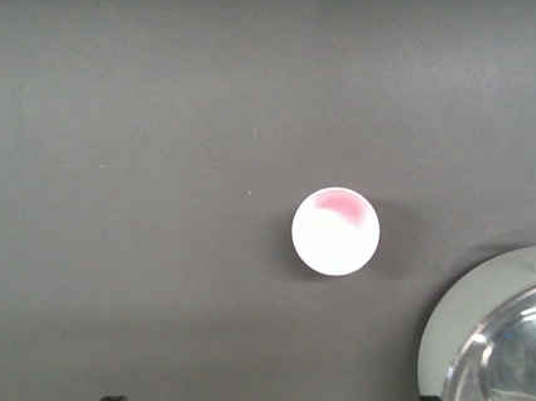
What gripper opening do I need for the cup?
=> roughly 8.2 cm
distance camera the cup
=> roughly 47.8 cm
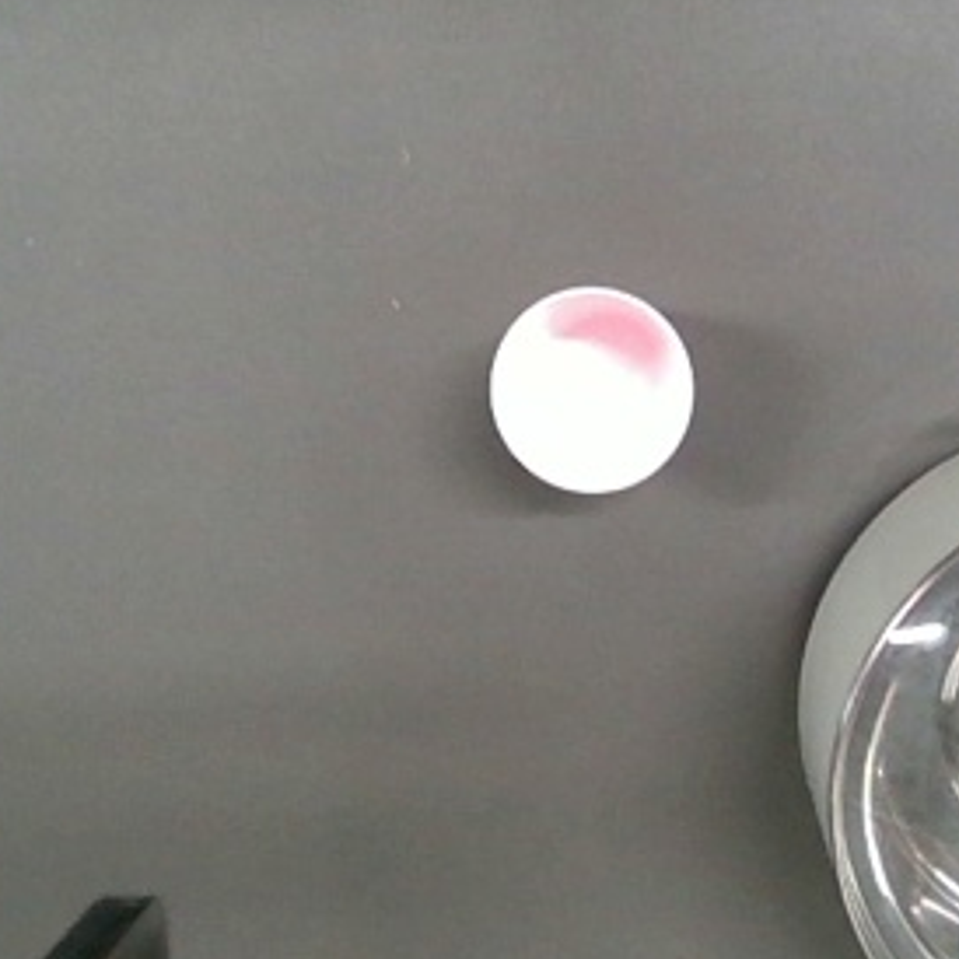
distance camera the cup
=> roughly 54.8 cm
